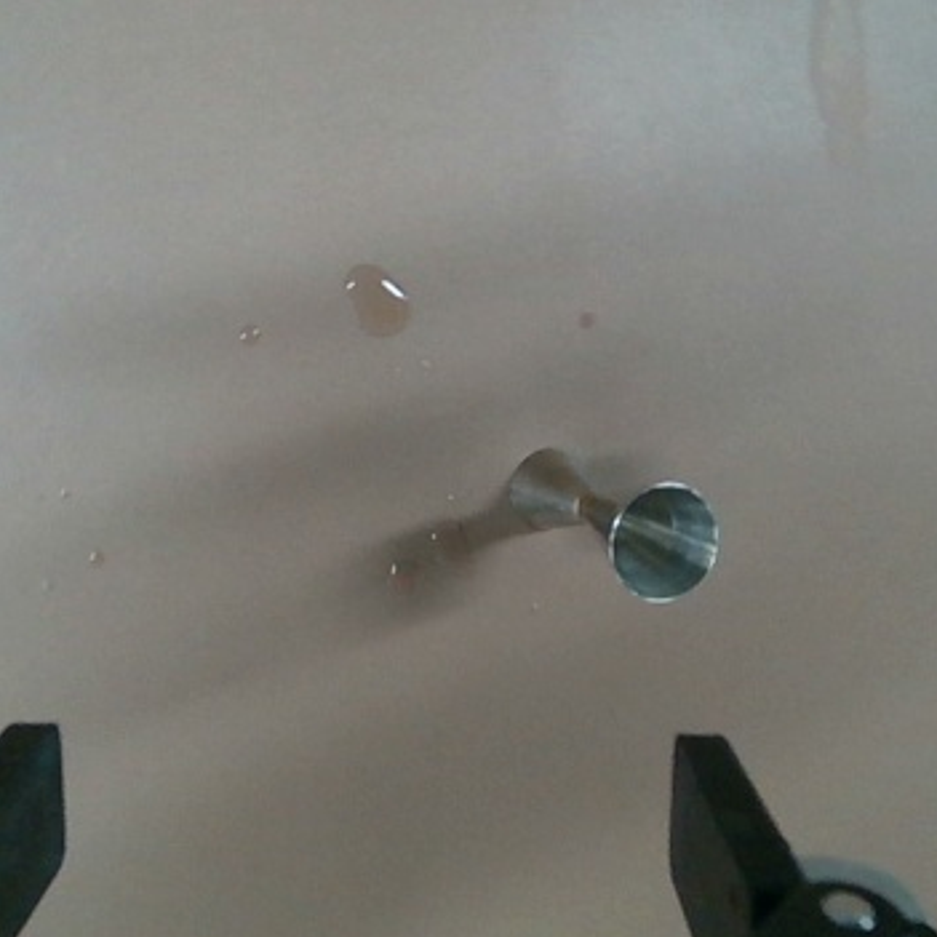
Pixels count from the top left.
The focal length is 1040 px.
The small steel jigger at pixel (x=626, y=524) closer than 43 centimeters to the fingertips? yep
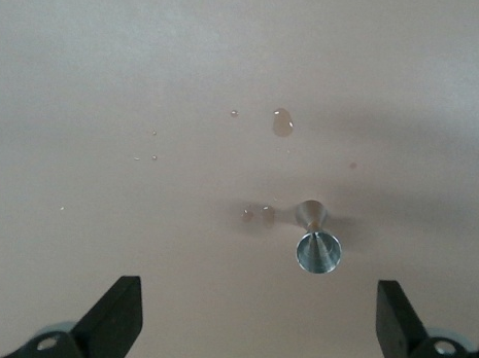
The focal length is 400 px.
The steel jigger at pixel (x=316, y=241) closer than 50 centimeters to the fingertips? yep
